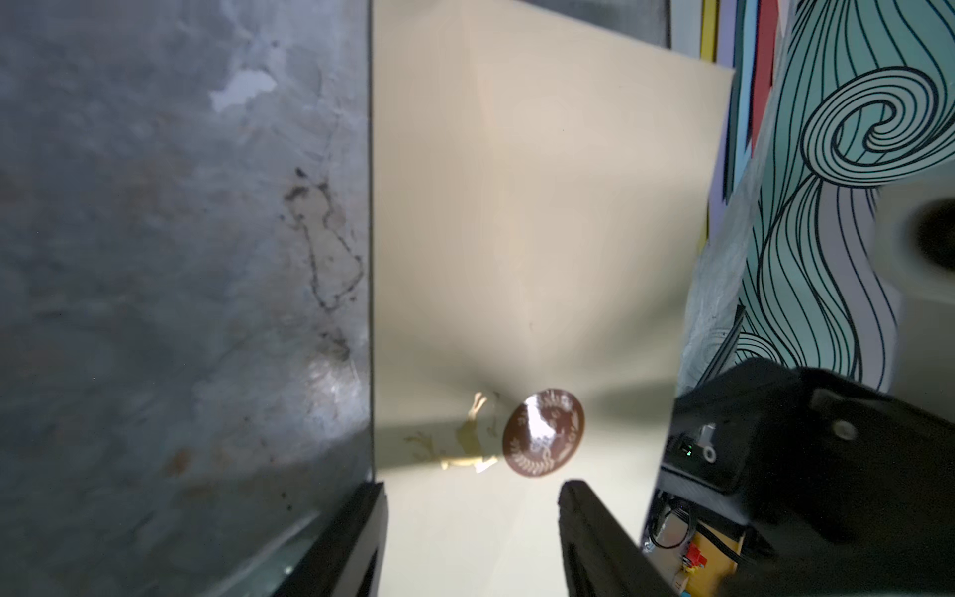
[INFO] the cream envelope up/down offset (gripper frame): Up by 3.4 inches.
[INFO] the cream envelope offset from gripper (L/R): Right by 0.8 inches.
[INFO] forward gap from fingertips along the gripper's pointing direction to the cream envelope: 1.5 inches.
